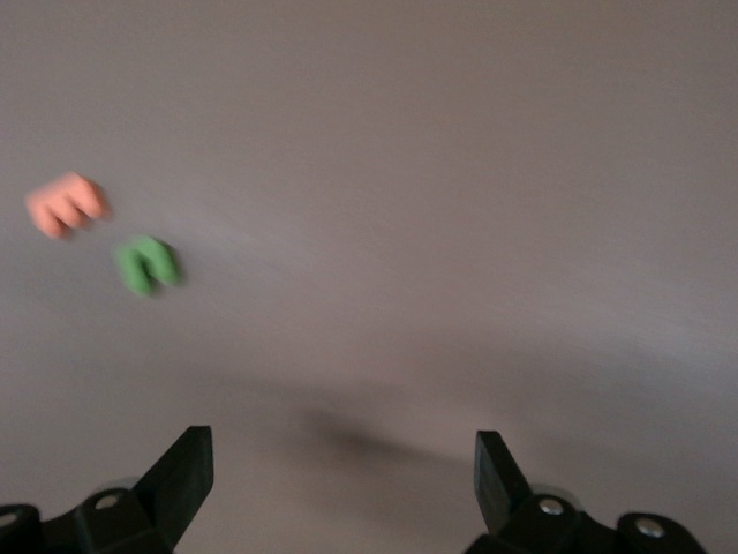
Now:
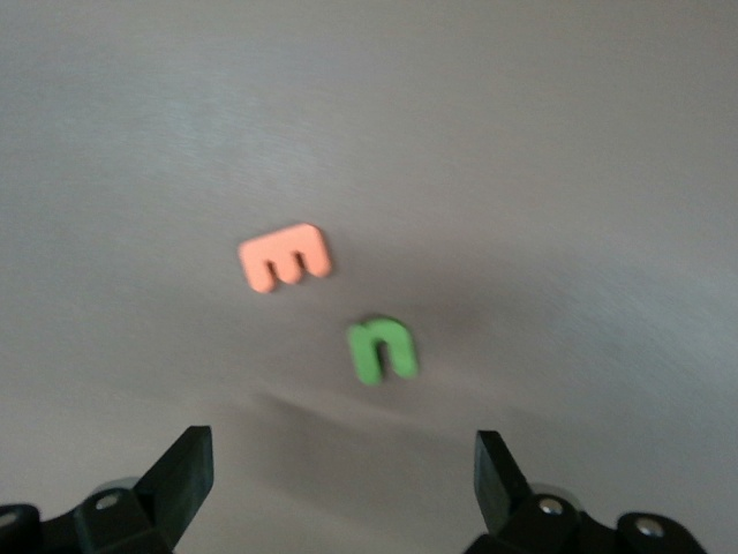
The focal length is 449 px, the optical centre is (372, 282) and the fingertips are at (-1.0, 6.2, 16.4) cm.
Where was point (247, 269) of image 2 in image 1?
[31, 214]
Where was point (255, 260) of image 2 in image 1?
[37, 205]
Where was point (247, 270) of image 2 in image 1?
[31, 215]
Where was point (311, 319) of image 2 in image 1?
[92, 254]
